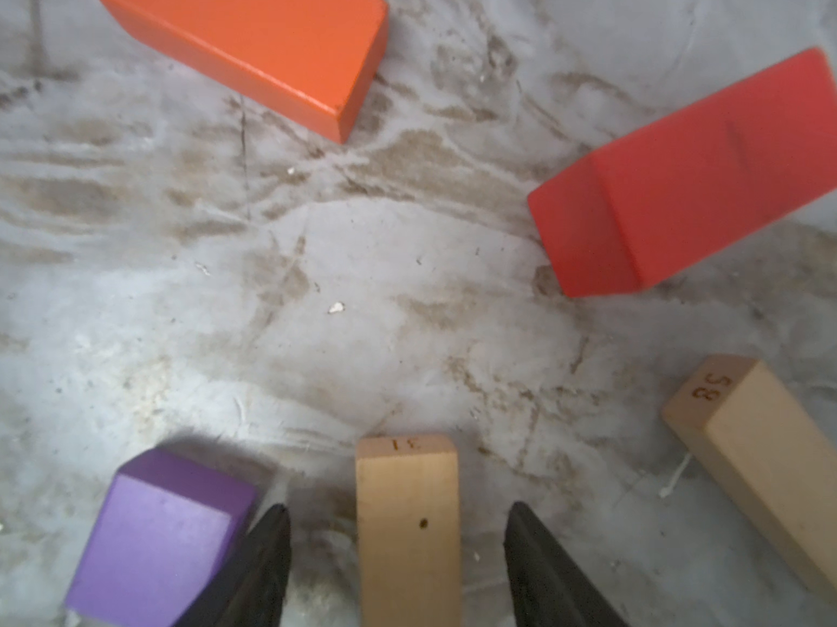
direction to move the purple cube at pixel (174, 511) to reach the plain tan block at pixel (744, 428), left or right: right
direction to move the red block at pixel (694, 181) to reach the purple cube at pixel (174, 511), left or right: left
In the image, the sideways direction toward the orange block at pixel (293, 49) for the gripper is left.
